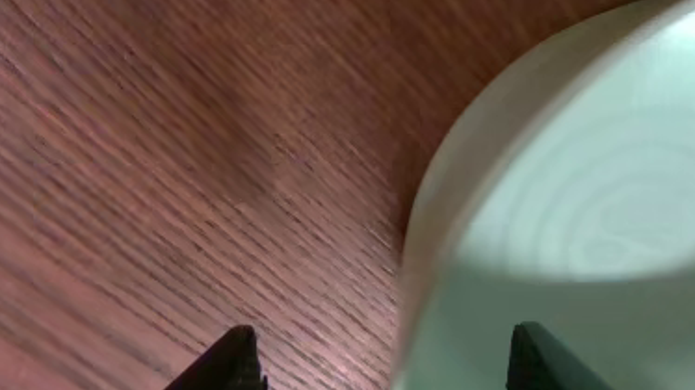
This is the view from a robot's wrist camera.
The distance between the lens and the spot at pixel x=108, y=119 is 10.8 centimetres.
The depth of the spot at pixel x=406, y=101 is 11.1 centimetres.
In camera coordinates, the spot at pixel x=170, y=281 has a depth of 12.1 centimetres.
